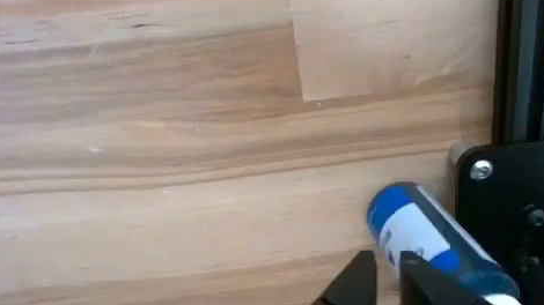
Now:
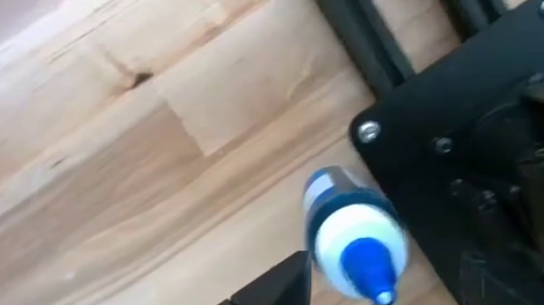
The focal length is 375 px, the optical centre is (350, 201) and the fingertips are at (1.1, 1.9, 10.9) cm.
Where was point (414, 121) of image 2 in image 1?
[524, 182]
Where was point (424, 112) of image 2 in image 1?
[538, 177]
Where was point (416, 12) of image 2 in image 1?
out of view
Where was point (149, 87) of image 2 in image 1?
out of view
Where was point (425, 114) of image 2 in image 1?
[537, 180]
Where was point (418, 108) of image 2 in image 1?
[536, 171]
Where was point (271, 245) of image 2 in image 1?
[321, 215]
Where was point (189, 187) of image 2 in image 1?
[268, 121]
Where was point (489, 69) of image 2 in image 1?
out of view
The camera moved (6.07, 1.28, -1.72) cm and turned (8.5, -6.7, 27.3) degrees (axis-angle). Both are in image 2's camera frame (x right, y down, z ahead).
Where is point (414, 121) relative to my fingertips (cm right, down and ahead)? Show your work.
In image 1: (524, 182)
Lens distortion: small
With the camera's turn undone = (524, 182) rotated by (-8.5, 6.7, -27.3) degrees = (559, 144)
Shift in x = 559 - 414 = 145 px
Pixels from centre = 559 - 350 = 209 px
Depth = (focal length × move right - pixels from centre × move ahead) / shift = (375 × 6.07 - 209 × (-1.72)) / 145 = (2276.25 - (-359.48)) / 145 = 2635.73 / 145 = 18.2 cm
Right of the camera = (x - centre x) × depth / focal length = (414 - 350) × 18.2 / 375 = 3.1 cm
Down from the camera = (y - centre y) × depth / focal length = (121 - 201) × 18.2 / 375 = -3.9 cm
Offset = (right, down, depth) - fingertips = (3.1, -3.9, 18.2) - (1.1, 1.9, 10.9) = (2.0, -5.8, 7.3) cm
Is that point where the fingertips would close? no
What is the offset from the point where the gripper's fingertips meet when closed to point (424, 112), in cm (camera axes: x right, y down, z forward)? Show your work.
In image 1: (538, 177)
Lens distortion: small
With the camera's turn undone = (538, 177) rotated by (-8.5, 6.7, -27.3) degrees = (570, 133)
Shift in x = 570 - 424 = 146 px
Pixels from centre = 570 - 350 = 220 px
Depth = (focal length × move right - pixels from centre × move ahead) / shift = (375 × 6.07 - 220 × (-1.72)) / 146 = (2276.25 - (-378.4)) / 146 = 2654.65 / 146 = 18.2 cm
Right of the camera = (x - centre x) × depth / focal length = (424 - 350) × 18.2 / 375 = 3.6 cm
Down from the camera = (y - centre y) × depth / focal length = (112 - 201) × 18.2 / 375 = -4.3 cm
Offset = (right, down, depth) - fingertips = (3.6, -4.3, 18.2) - (1.1, 1.9, 10.9) = (2.5, -6.2, 7.3) cm
Is that point where the fingertips would close? no
